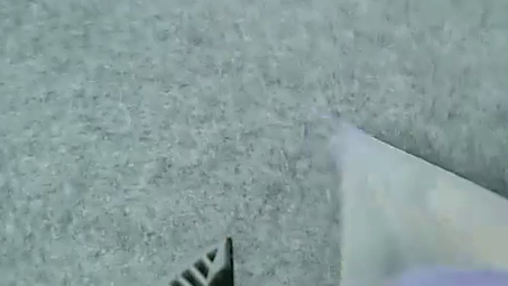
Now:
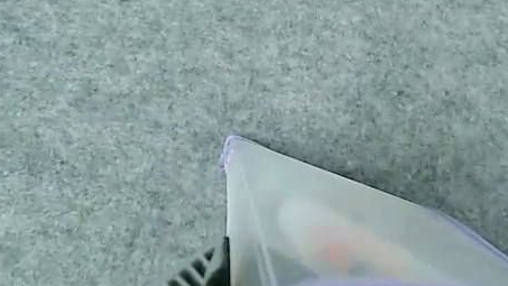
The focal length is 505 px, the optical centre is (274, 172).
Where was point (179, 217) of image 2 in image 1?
[260, 267]
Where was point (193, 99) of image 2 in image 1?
[255, 157]
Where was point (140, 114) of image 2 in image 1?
[211, 179]
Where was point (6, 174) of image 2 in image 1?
[103, 252]
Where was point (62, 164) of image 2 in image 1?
[149, 235]
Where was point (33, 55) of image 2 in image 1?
[114, 146]
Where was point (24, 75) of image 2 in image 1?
[108, 165]
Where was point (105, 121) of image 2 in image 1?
[181, 191]
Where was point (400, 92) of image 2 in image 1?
[450, 115]
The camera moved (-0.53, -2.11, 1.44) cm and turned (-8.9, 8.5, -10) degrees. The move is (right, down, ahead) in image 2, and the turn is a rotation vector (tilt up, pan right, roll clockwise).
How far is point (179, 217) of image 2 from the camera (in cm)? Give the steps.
Match in image 1: (260, 267)
Lens distortion: small
Corrected for the turn = (260, 267) rotated by (8.9, -8.5, 10) degrees = (176, 178)
Parallax in y = 178 - 217 = -39 px
Pixels from centre = 178 - 172 = 6 px
Depth = (focal length × move down - pixels from centre × move ahead) / parallax = (505 × (-2.11) - 6 × 1.44) / (-39) = (-1065.55 - 8.64) / (-39) = -1074.19 / (-39) = 27.5 cm
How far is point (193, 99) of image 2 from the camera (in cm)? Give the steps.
Match in image 1: (255, 157)
Lens distortion: small
Corrected for the turn = (255, 157) rotated by (8.9, -8.5, 10) degrees = (188, 67)
Parallax in y = 67 - 99 = -32 px
Pixels from centre = 67 - 172 = -105 px
Depth = (focal length × move down - pixels from centre × move ahead) / parallax = (505 × (-2.11) - (-105) × 1.44) / (-32) = (-1065.55 - (-151.2)) / (-32) = -914.35 / (-32) = 28.6 cm
